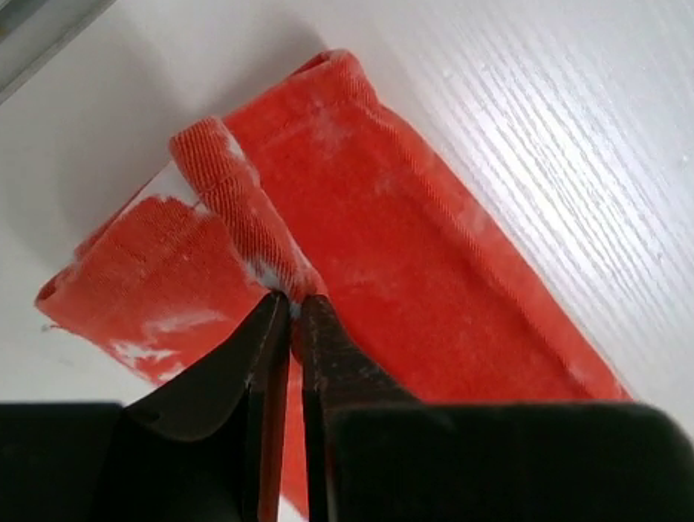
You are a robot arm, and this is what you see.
Measured point to point, the surface at <608, 98> and the cloth at <431, 262> are 8.8 cm apart.
In camera coordinates, the cloth at <431, 262> has a depth of 21.7 cm.
The surface at <462, 84> sits 20.9 cm from the camera.
The distance from the camera to the surface at <621, 116> is 21.9 cm.
